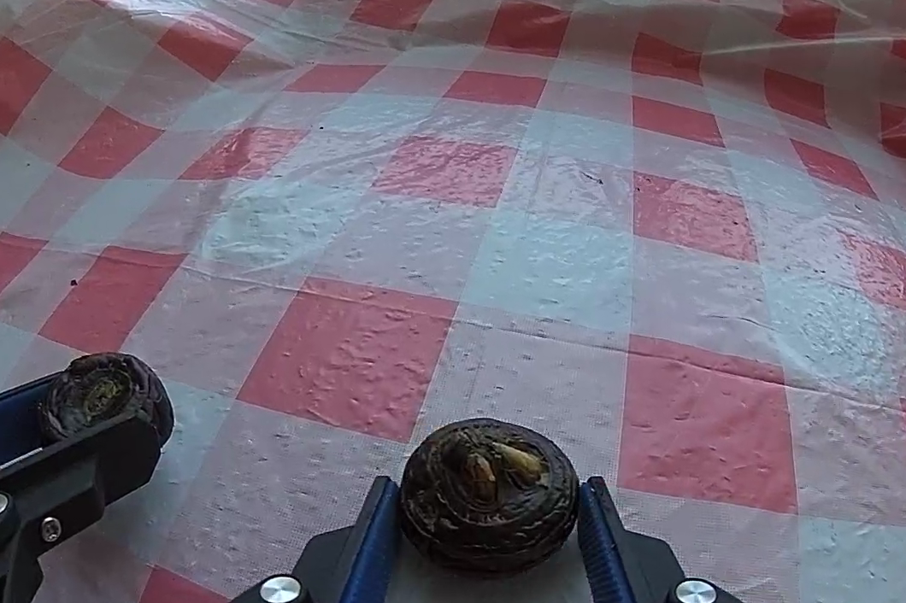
The dark wrinkled fruit at 489,492 has a depth from the camera of 10.9 cm.
From the image, the width of the dark wrinkled fruit at 489,492 is estimated at 3.9 cm.
